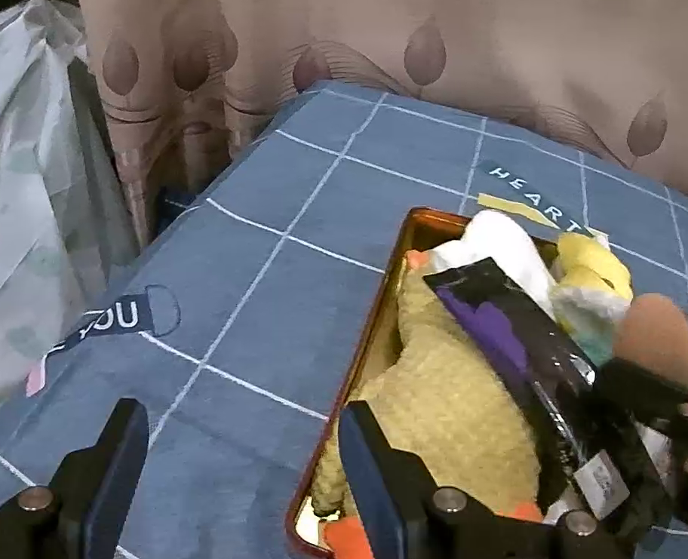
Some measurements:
**Question:** Estimate depth: pixel (x=392, y=547). Answer in m. Return JSON.
**Answer:** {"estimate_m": 0.074}

**Question:** how far away is pixel (x=33, y=216) from the camera in this shot
Answer in m. Return JSON.
**Answer:** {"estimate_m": 0.538}

**Question:** Which is farther away in this picture, pixel (x=87, y=269) or pixel (x=88, y=477)? Return JSON.
**Answer:** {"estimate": "pixel (x=87, y=269)"}

**Question:** pixel (x=124, y=41) further than 0.3m from cam
Return JSON.
**Answer:** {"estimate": true}

**Question:** Please report how much more distance separates the camera from pixel (x=130, y=245) than from pixel (x=266, y=29). Answer in m. Return JSON.
**Answer:** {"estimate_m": 0.273}

